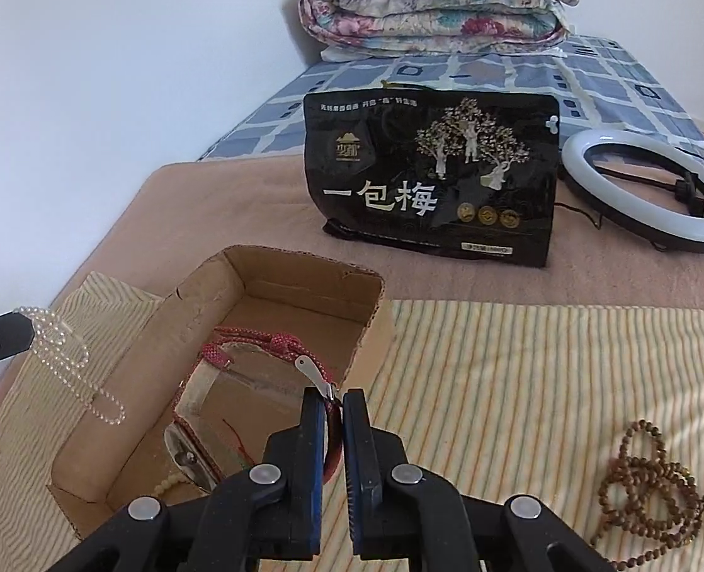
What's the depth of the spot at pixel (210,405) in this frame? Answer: 4.8 in.
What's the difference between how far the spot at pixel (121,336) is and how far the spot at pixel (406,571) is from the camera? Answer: 7.2 in.
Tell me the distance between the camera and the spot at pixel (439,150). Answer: 12.4 in.
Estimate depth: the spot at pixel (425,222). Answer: 13.7 in.
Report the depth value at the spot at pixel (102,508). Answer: 8.9 in.
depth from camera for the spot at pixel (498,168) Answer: 11.7 in.
